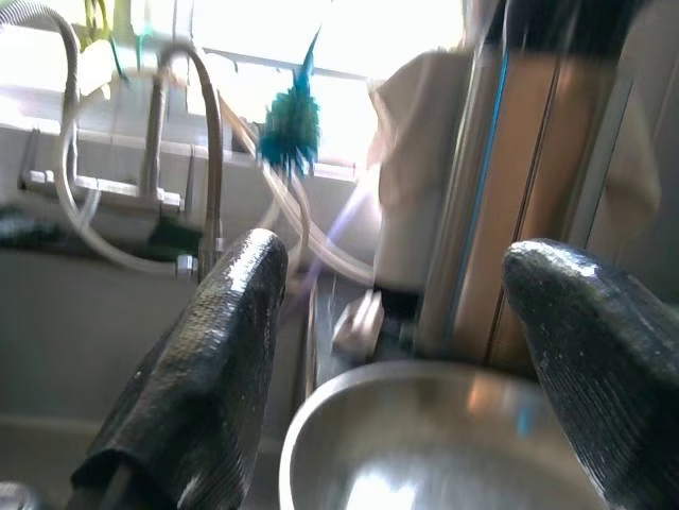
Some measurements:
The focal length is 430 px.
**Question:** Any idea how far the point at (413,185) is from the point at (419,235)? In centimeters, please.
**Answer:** 4.8 cm

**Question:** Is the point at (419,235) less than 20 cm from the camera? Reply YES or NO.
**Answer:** NO

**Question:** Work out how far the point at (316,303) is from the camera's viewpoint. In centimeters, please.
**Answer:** 43.6 cm

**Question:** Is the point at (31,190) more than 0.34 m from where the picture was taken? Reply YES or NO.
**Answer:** YES

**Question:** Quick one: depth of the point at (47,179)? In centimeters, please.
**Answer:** 48.5 cm

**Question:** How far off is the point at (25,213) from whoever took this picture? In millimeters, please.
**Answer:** 516 mm

